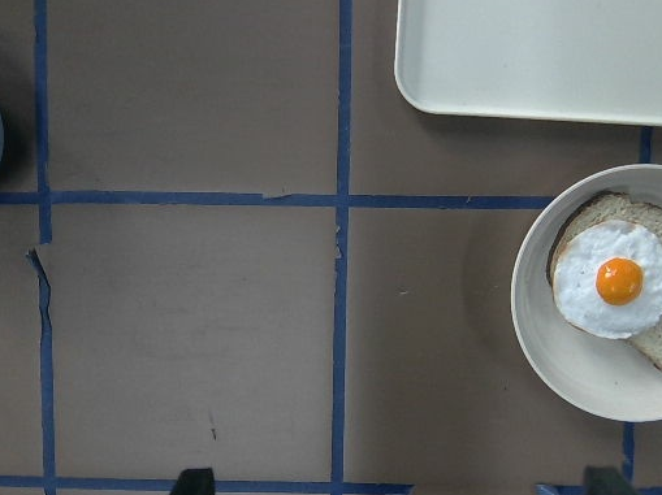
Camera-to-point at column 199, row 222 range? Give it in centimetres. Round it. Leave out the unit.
49
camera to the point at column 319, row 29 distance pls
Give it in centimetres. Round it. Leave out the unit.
48
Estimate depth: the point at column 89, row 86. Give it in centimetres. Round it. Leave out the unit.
49
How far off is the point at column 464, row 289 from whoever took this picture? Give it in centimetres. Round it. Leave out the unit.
49
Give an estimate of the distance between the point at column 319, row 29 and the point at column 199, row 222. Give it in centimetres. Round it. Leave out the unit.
18
